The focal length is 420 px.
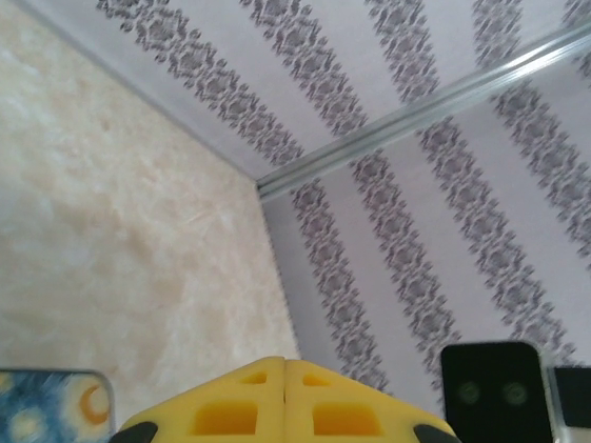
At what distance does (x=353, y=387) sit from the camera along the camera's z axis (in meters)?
0.076

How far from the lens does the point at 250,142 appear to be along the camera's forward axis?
0.742 metres

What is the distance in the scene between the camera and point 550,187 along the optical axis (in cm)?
65.6

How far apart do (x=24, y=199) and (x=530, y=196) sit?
26.78 inches

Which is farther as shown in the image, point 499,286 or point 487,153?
point 487,153

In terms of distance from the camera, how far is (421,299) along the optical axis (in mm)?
687

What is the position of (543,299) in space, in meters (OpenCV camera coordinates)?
(0.365, 0.115, 0.617)

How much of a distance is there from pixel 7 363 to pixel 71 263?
94 millimetres

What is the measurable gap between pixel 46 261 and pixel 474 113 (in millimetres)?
702

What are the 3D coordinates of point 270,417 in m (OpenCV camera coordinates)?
(-0.004, 0.031, 0.066)

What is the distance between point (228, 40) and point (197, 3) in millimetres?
66

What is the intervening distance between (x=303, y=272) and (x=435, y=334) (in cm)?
25.5

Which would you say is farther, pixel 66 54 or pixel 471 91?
pixel 471 91

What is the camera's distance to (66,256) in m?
0.324

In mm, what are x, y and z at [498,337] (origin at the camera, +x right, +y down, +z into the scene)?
(305, 174, 625)

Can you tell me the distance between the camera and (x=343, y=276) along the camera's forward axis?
754mm

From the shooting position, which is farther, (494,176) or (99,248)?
(494,176)

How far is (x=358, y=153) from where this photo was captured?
2.652ft

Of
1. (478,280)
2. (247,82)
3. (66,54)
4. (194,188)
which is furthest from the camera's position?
(478,280)

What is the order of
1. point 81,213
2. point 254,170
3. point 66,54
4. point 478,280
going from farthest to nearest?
point 254,170
point 478,280
point 66,54
point 81,213

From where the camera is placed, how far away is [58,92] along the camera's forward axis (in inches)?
15.46

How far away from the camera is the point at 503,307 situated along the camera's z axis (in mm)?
635

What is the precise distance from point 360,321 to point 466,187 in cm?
29.0
